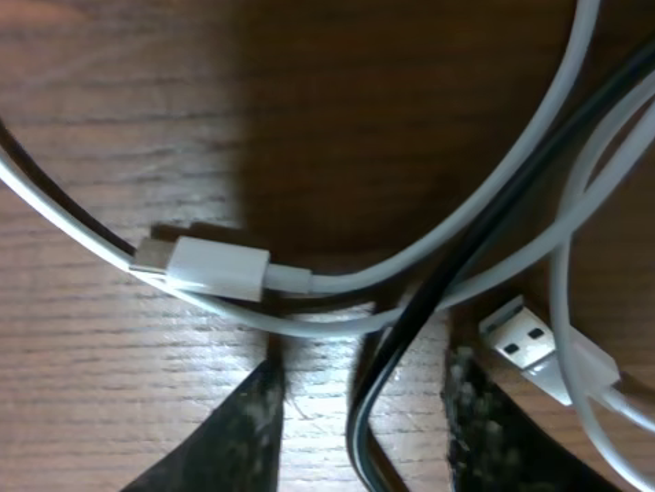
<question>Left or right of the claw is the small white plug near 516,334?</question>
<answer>right</answer>
